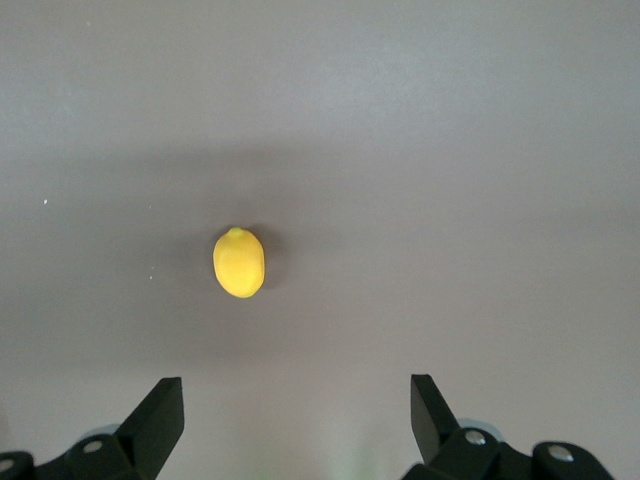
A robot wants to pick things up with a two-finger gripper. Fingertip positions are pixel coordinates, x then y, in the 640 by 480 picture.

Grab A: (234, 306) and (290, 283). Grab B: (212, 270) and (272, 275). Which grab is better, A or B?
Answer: B

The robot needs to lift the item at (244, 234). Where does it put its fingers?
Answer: [[209, 260], [273, 261]]

